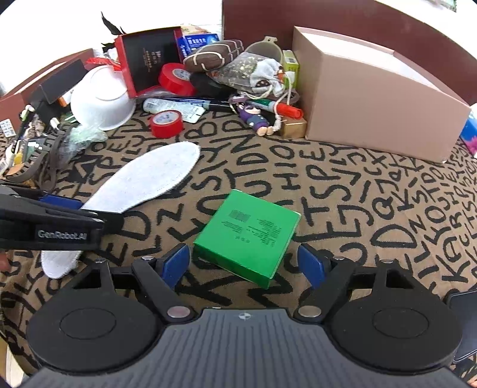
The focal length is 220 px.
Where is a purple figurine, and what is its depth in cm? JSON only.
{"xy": [249, 113], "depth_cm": 28.6}
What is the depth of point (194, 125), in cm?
29.6
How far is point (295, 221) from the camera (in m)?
0.14
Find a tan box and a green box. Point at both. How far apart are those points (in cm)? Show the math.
Tan box: pixel (365, 96), depth ≈ 21.5 cm
Green box: pixel (247, 236), depth ≈ 13.7 cm
Gap in the image plane ≈ 19.6 cm
Depth gap = 21.5 - 13.7 = 7.8 cm
Total distance = √(gap in the image plane² + depth gap²) = √(19.6² + 7.8²) = 21.1 cm
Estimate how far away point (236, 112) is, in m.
0.31
